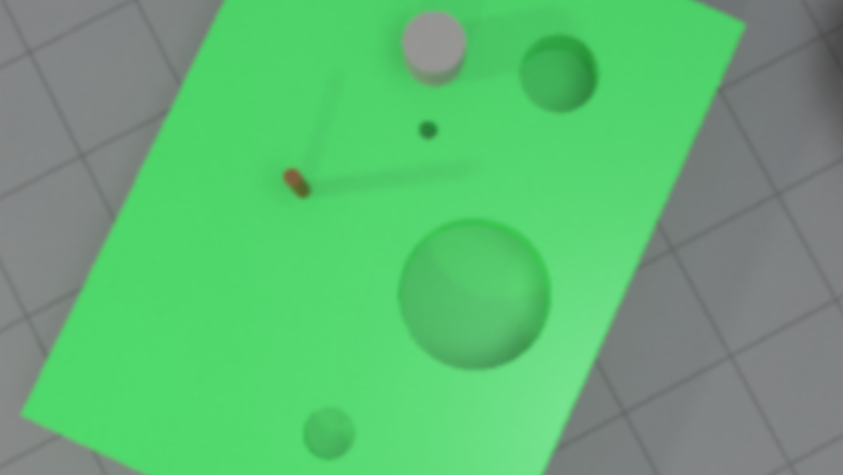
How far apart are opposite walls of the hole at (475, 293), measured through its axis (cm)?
4
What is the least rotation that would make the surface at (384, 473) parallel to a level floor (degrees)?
0
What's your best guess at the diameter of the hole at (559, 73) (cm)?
2
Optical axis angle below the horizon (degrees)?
83
